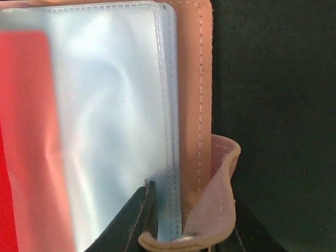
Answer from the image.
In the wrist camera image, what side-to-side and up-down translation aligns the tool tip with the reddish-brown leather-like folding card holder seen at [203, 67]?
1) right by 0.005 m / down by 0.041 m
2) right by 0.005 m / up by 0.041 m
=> 2
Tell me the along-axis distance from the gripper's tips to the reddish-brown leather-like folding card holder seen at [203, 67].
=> 0.014 m
